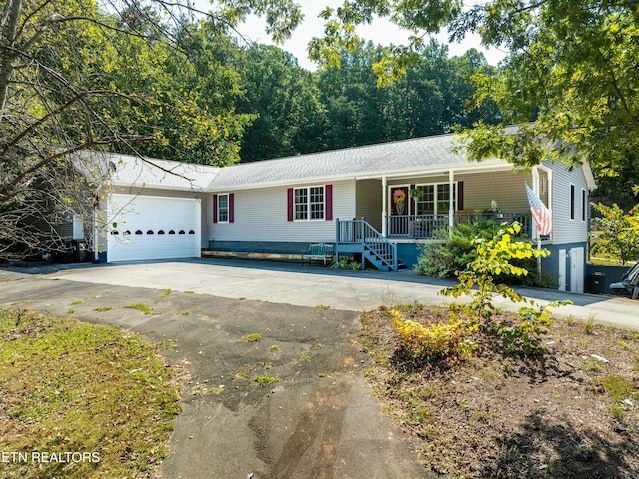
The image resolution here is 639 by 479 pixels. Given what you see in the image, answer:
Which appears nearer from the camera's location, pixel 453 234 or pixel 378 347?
pixel 378 347

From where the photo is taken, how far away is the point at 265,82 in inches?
1410

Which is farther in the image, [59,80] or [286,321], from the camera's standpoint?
[286,321]

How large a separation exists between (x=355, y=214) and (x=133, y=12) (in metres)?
11.5

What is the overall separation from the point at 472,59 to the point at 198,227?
106 feet

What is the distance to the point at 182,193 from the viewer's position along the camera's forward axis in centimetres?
1798

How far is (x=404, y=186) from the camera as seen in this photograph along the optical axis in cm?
1575

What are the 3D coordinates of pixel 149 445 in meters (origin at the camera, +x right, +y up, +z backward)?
(-1.35, -1.64, -3.26)

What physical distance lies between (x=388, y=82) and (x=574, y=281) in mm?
14448

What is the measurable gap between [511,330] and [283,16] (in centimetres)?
477

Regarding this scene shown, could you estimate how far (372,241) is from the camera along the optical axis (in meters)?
14.0

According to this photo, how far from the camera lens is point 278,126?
36.5 m

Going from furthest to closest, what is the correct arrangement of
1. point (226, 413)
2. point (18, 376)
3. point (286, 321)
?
point (286, 321) > point (18, 376) > point (226, 413)

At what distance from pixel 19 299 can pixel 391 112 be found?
37.3 m

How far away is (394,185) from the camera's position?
1587cm

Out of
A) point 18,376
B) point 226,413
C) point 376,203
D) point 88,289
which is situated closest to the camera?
point 226,413

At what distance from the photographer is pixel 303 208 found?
54.8 ft

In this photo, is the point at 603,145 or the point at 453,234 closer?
the point at 603,145

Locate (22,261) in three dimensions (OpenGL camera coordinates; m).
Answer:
(-11.11, -0.82, -15.31)

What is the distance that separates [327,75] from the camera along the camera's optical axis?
42342 mm

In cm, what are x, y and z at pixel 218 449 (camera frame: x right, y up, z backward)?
(-80, -167, -325)

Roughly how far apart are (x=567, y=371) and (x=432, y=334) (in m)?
1.35

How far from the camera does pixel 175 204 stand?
17.5 meters
